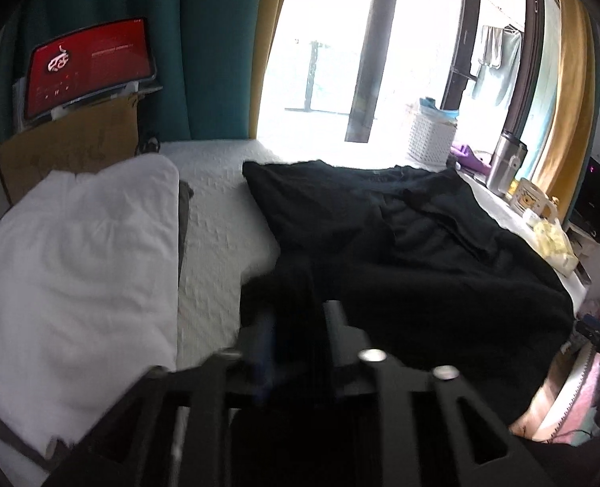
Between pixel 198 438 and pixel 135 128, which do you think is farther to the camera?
pixel 135 128

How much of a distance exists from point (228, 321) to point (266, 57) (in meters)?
0.45

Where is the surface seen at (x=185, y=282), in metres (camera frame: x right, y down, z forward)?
(-0.099, 0.034, 0.193)

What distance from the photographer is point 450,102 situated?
578 millimetres

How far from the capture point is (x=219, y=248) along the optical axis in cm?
23.2

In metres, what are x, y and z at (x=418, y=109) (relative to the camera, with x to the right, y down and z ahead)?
(0.291, -0.331, 0.486)

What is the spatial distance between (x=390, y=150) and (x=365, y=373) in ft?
2.02

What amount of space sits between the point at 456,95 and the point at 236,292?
2.762 ft

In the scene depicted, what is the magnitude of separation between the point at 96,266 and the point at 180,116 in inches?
14.76

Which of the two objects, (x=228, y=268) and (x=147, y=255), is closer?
(x=147, y=255)

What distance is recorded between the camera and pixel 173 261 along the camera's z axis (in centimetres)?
19.0

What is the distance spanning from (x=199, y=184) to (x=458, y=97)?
80.4cm

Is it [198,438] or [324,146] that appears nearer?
[198,438]

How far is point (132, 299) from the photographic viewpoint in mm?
146

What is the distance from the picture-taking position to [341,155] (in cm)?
48.0

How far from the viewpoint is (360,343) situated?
0.268 ft

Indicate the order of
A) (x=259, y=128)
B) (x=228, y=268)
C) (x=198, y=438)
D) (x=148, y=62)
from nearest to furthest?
1. (x=198, y=438)
2. (x=228, y=268)
3. (x=148, y=62)
4. (x=259, y=128)

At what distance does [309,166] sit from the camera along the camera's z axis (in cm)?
38.6

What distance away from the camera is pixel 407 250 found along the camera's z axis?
0.26 meters

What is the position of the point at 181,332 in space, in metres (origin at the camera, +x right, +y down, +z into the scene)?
(-0.088, 0.067, 0.159)

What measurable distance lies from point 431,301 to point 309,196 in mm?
197

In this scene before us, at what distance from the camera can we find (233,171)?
361 millimetres

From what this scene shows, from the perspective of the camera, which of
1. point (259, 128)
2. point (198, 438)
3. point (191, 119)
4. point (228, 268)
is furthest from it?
point (259, 128)
